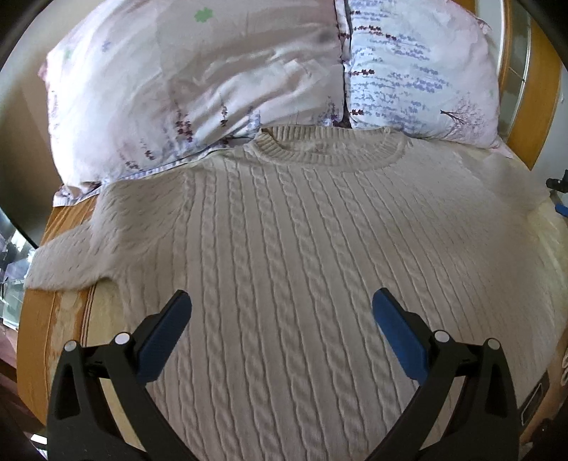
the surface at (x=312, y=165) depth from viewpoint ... 25cm
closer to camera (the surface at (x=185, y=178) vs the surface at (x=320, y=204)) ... the surface at (x=320, y=204)
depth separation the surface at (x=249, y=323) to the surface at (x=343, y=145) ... 12cm
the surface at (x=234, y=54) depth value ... 20cm
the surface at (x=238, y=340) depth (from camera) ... 15cm
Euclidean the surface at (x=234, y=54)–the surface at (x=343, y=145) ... 19cm
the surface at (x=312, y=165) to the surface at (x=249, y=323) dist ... 19cm
